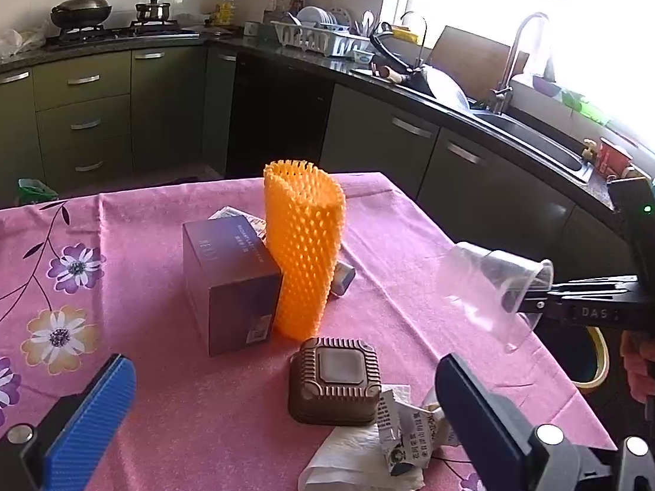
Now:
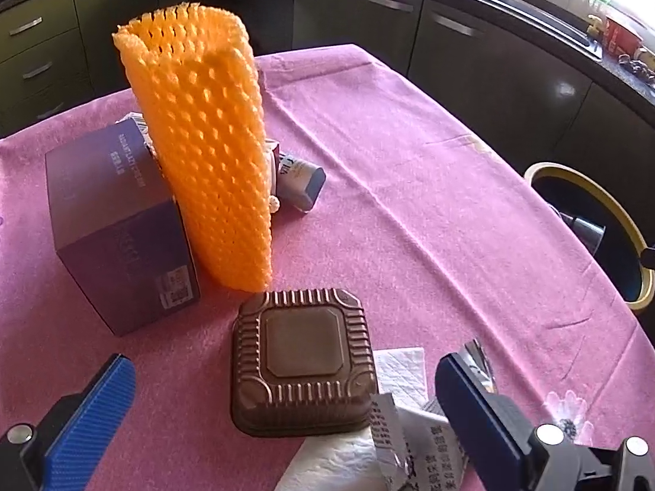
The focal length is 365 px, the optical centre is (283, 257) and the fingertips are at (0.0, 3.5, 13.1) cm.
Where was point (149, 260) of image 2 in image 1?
[253, 307]
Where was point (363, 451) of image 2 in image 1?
[370, 438]
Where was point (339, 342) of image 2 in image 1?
[362, 368]
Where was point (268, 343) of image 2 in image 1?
[320, 363]
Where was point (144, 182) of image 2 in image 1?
[262, 259]
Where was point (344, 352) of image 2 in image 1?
[365, 373]
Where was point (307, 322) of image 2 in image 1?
[344, 355]
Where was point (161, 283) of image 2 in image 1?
[253, 323]
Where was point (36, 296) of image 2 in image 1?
[142, 320]
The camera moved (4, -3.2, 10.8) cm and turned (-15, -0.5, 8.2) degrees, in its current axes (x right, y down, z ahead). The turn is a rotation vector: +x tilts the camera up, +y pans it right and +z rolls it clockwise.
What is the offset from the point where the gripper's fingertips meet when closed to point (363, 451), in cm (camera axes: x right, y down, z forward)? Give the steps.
Same point in image 1: (370, 438)
Lens distortion: significant, but it mostly cancels in the depth
Corrected for the turn = (370, 438) rotated by (15, 0.5, -8.2) degrees = (383, 318)
Parallax in y = 318 - 451 = -133 px
Pixels from centre = 318 - 257 = 61 px
Depth = (focal length * move down - pixels from centre * move ahead) / parallax = (365 * (-3.2) - 61 * 10.8) / (-133) = (-1168 - 658.8) / (-133) = -1826.8 / (-133) = 13.7 cm
Right of the camera ~ 3.4 cm
Down from the camera ~ 8.2 cm
From the fingertips = (right, down, depth) - fingertips = (3.4, 8.2, 13.7) - (0.0, 3.5, 13.1) = (3.4, 4.7, 0.6) cm
Between the fingers? no
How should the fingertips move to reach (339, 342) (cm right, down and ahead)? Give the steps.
Same point in image 1: (362, 368)
Lens distortion: small
Corrected for the turn = (362, 368) rotated by (15, 0.5, -8.2) degrees = (370, 258)
Parallax in y = 258 - 342 = -84 px
Pixels from centre = 258 - 257 = 1 px
Depth = (focal length * move down - pixels from centre * move ahead) / parallax = (365 * (-3.2) - 1 * 10.8) / (-84) = (-1168 - 10.8) / (-84) = -1178.8 / (-84) = 14.0 cm
Right of the camera = (x - centre x) * depth / focal length = (339 - 283) * 14.0 / 365 = 2.1 cm
Down from the camera = (y - centre y) * depth / focal length = (342 - 257) * 14.0 / 365 = 3.3 cm
From the fingertips = (right, down, depth) - fingertips = (2.1, 3.3, 14.0) - (0.0, 3.5, 13.1) = (2.1, -0.2, 0.9) cm
Between the fingers? maybe
